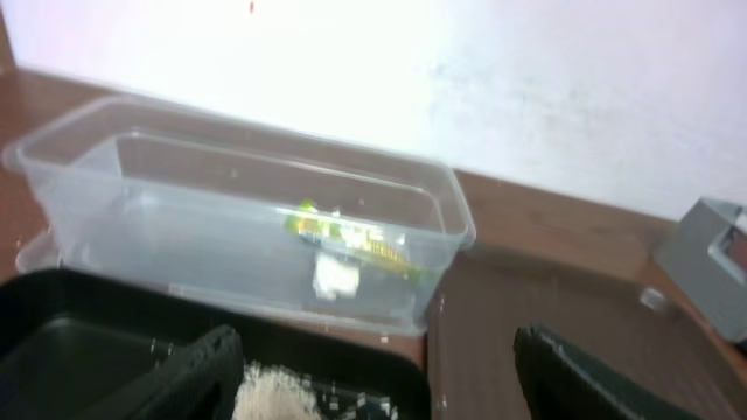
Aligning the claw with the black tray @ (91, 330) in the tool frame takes 7.6 inches to the left and 4.5 inches down.
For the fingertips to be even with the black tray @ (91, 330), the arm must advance 4.8 inches.
